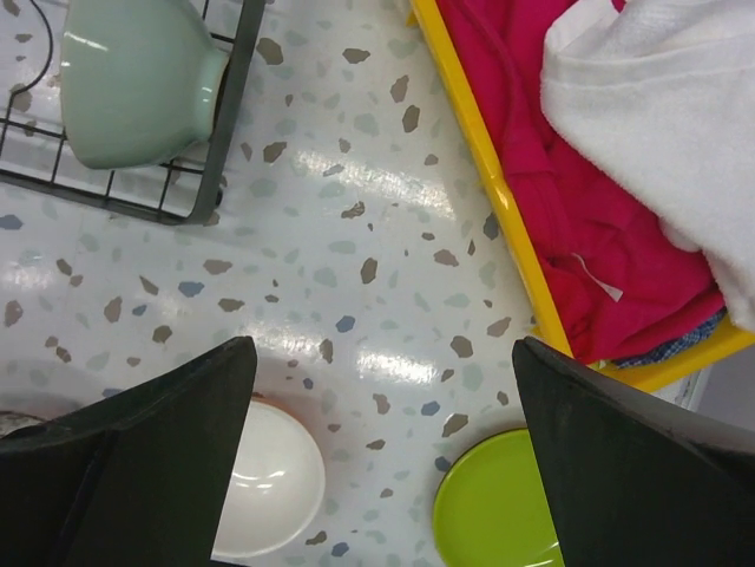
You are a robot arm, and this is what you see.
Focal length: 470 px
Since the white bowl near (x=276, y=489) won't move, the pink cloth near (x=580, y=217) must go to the left in the image to meet it.
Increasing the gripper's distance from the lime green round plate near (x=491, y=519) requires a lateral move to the left.
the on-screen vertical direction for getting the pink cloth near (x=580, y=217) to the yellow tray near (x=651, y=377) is down
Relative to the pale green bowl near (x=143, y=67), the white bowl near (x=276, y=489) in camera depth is farther.
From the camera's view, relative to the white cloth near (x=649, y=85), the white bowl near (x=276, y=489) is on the left.
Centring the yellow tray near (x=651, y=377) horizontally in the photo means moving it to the left.
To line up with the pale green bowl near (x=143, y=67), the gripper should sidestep left.
